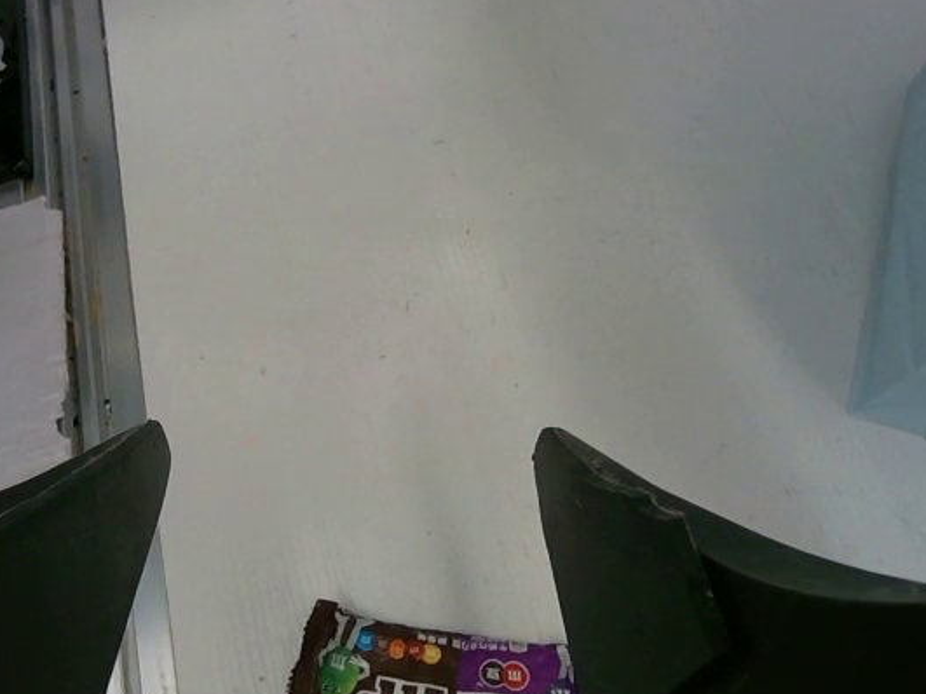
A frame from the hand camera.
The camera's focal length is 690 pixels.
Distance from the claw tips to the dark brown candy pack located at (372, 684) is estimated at 17.7 centimetres.
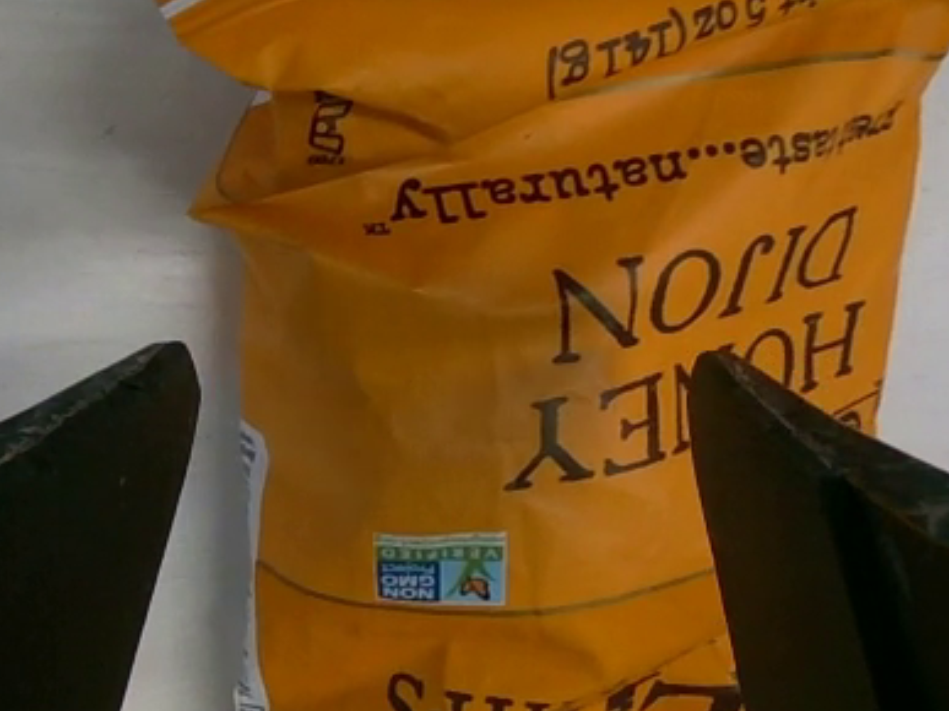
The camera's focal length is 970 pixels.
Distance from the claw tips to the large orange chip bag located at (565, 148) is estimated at 4.3 centimetres.
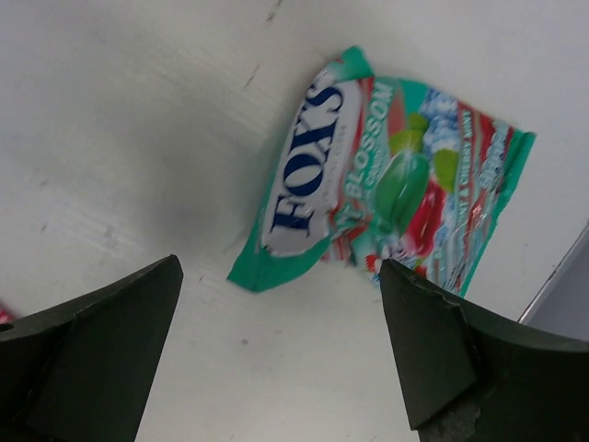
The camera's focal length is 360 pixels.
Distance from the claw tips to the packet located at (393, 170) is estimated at 7.6 centimetres.
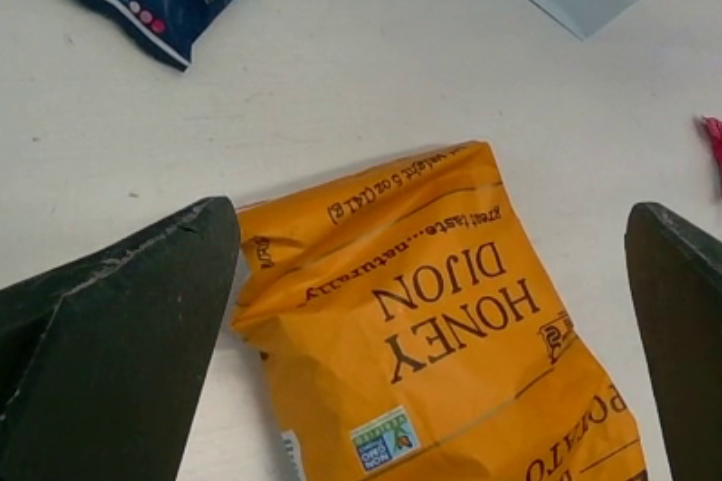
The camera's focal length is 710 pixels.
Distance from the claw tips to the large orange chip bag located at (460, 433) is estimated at 17.6 centimetres.
